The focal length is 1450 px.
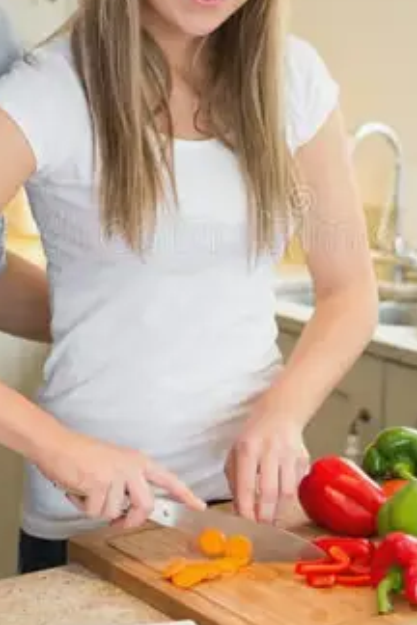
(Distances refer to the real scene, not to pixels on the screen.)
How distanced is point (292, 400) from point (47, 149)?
1.26 feet

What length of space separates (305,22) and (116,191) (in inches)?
93.0

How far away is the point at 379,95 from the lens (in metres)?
3.58

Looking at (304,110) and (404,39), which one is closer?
(304,110)

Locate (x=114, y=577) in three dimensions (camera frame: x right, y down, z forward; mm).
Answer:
(-89, 252, 1399)

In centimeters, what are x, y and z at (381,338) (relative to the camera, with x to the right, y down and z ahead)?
(33, 5, 277)

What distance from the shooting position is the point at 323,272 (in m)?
1.78

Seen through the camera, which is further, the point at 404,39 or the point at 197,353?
the point at 404,39

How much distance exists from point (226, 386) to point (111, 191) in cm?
27

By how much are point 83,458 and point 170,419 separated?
28 centimetres

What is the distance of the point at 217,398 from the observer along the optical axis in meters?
1.65

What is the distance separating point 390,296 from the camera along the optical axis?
3.21 meters

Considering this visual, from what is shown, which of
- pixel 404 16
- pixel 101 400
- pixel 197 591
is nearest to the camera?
pixel 197 591

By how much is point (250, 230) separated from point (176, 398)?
21 cm

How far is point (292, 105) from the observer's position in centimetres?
171

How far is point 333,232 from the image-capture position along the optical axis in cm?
175

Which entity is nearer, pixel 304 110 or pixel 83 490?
pixel 83 490

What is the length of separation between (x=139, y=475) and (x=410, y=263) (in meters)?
2.06

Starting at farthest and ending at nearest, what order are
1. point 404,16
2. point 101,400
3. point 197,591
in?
point 404,16 > point 101,400 > point 197,591

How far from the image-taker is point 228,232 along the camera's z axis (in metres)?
1.63

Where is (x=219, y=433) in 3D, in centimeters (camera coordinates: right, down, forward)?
(1, 14, 165)

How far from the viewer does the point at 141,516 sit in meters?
1.35

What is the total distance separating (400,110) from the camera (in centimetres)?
353
